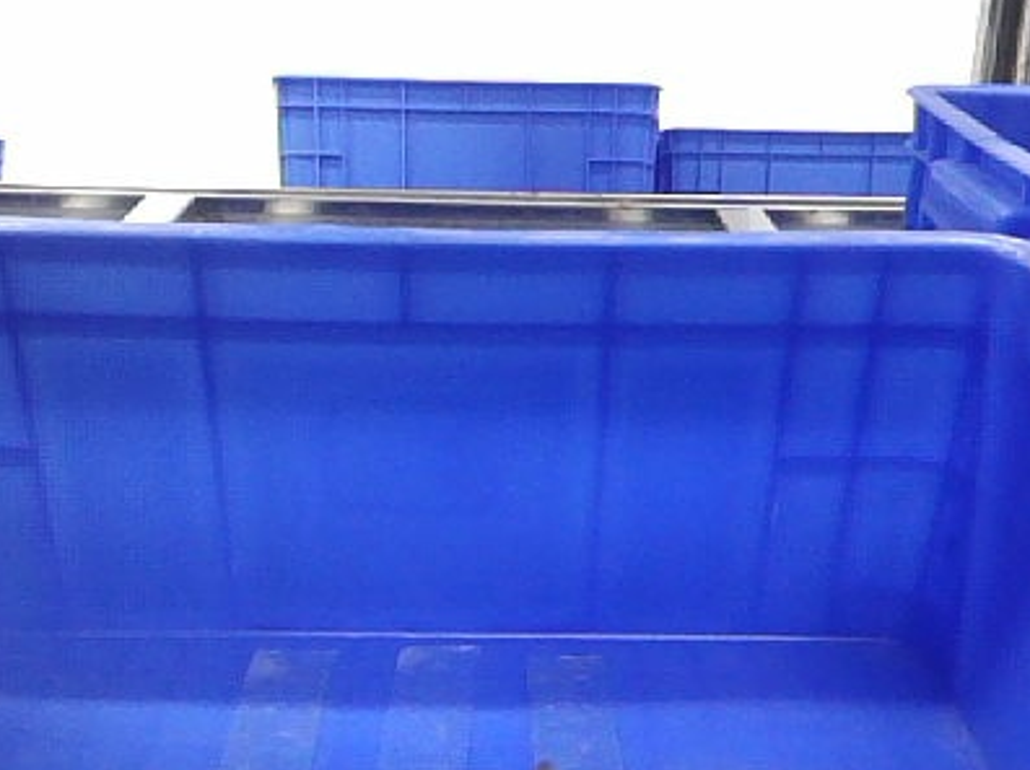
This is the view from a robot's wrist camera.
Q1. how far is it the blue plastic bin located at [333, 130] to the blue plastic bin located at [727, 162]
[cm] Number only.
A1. 43.8

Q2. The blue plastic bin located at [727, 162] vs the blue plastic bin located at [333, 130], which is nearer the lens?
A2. blue plastic bin located at [333, 130]

